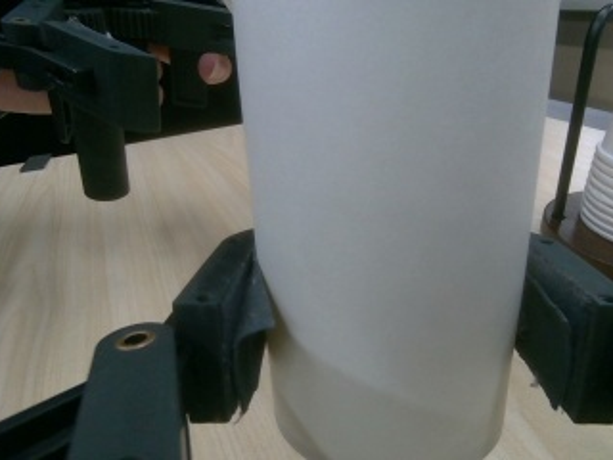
The real-world distance between the spot at (x=334, y=391) and the spot at (x=315, y=135) is approximately 4cm.
Seen from the camera, the spot at (x=12, y=386) lies at a depth of 19cm.
Of the two, the spot at (x=31, y=183) and the spot at (x=246, y=303), the one nearest the camera is the spot at (x=246, y=303).
The spot at (x=372, y=152) is at a depth of 5cm.
